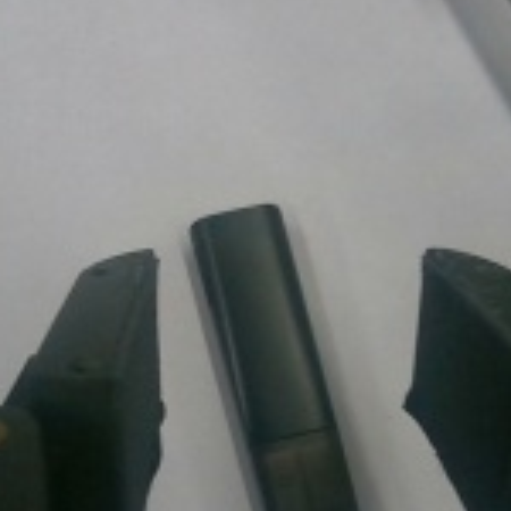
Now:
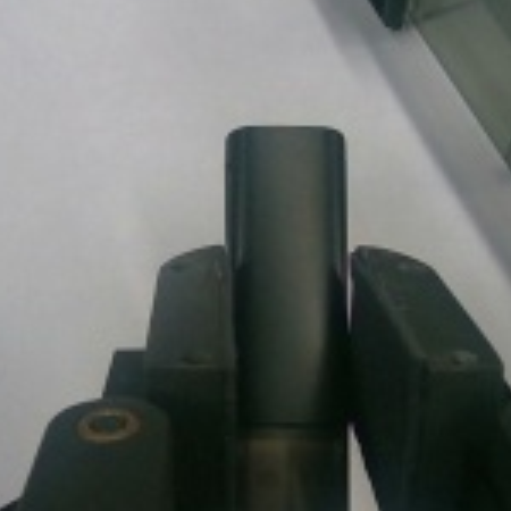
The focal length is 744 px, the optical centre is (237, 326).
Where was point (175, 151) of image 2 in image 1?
[227, 66]
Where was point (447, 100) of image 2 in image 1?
out of view
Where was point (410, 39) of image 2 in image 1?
out of view
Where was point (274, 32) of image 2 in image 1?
out of view
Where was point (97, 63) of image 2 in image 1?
out of view
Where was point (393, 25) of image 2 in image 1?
out of view
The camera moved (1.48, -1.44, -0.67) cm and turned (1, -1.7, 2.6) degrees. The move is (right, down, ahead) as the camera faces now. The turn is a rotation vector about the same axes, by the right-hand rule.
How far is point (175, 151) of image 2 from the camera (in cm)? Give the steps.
Same point in image 1: (227, 66)
Lens distortion: small
Without the rotation = (227, 66) rotated by (-1, 1.7, -2.6) degrees = (238, 81)
Parallax in y = 81 - 151 = -70 px
Pixels from centre = 81 - 326 = -245 px
Depth = (focal length * move down - pixels from centre * move ahead) / parallax = (744 * (-1.44) - (-245) * (-0.67)) / (-70) = (-1071.36 - 164.15) / (-70) = -1235.51 / (-70) = 17.7 cm
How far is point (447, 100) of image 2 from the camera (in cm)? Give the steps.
Same point in image 1: out of view, so can't triangulate
Depth ~ 17.5 cm
